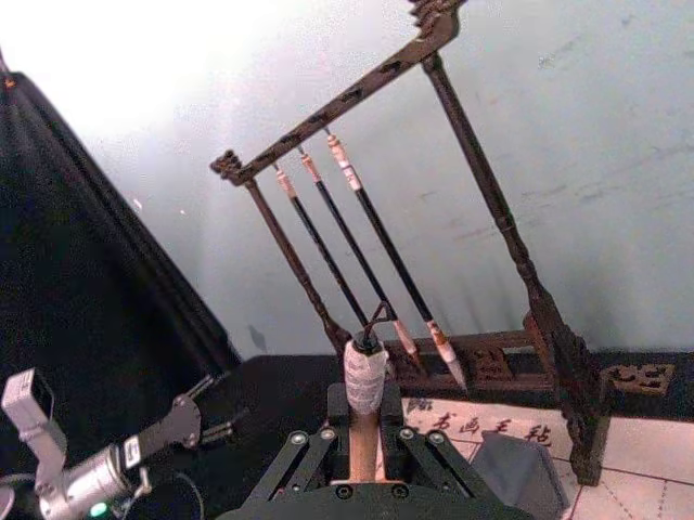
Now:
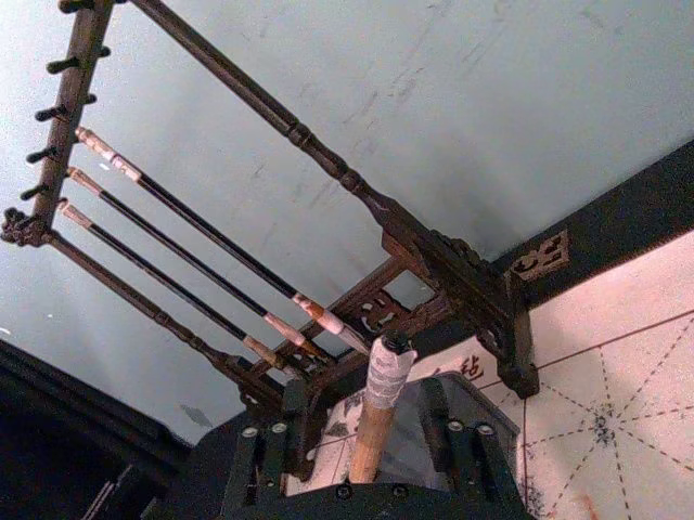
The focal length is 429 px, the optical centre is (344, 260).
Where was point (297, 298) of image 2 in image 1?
[431, 324]
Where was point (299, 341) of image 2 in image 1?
[411, 350]
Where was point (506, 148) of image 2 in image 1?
[654, 277]
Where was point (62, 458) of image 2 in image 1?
[144, 324]
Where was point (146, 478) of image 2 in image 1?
[198, 368]
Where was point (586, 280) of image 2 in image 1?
[675, 419]
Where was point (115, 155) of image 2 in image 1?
[348, 166]
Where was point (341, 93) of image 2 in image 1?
[534, 173]
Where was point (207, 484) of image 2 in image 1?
[255, 401]
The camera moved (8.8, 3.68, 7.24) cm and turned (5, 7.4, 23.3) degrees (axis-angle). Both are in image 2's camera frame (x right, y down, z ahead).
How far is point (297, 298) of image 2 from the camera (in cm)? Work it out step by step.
Match in image 1: (431, 324)
Lens distortion: small
Without the rotation = (431, 324) rotated by (-5, -7.4, -23.3) degrees = (402, 332)
Parallax in x = 402 - 297 = 105 px
Pixels from centre = 402 - 344 = 58 px
Depth = (focal length × move right - pixels from centre × move ahead) / parallax = (429 × 8.8 - 58 × 7.24) / 105 = (3775.2 - 419.92) / 105 = 3355.28 / 105 = 32.0 cm
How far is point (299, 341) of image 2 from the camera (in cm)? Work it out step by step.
Match in image 1: (411, 350)
Lens distortion: small
Without the rotation = (411, 350) rotated by (-5, -7.4, -23.3) degrees = (395, 364)
Parallax in x = 395 - 299 = 96 px
Pixels from centre = 395 - 344 = 51 px
Depth = (focal length × move right - pixels from centre × move ahead) / parallax = (429 × 8.8 - 51 × 7.24) / 96 = (3775.2 - 369.24) / 96 = 3405.96 / 96 = 35.5 cm
